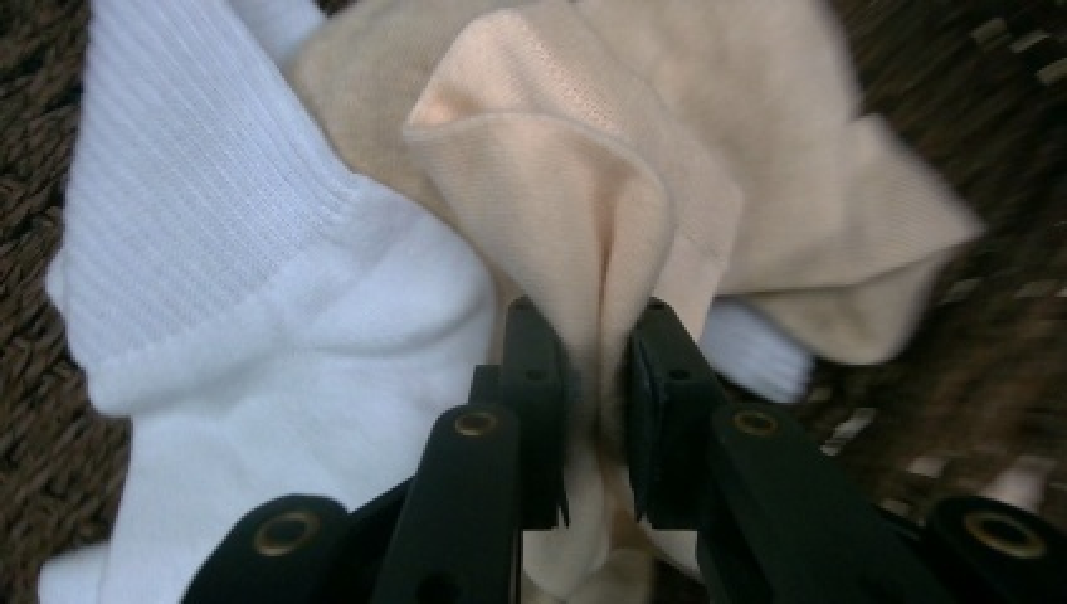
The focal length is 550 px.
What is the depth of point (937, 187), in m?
0.14
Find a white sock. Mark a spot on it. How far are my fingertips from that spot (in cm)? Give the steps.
Where the fingertips would meet: pixel (580, 338), depth ~ 11.4 cm
White sock: pixel (761, 358), depth ~ 14.4 cm
Forward = object depth - fingertip depth = 14.4 - 11.4 = 3.0 cm
Right of the fingertips ~ 5.0 cm
Down from the fingertips ~ 0.7 cm
Distance = sqrt(forward**2 + right**2 + down**2) = sqrt(3.0**2 + 5.0**2 + 0.7**2) = 5.9 cm
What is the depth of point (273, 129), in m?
0.11
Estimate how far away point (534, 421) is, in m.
0.08
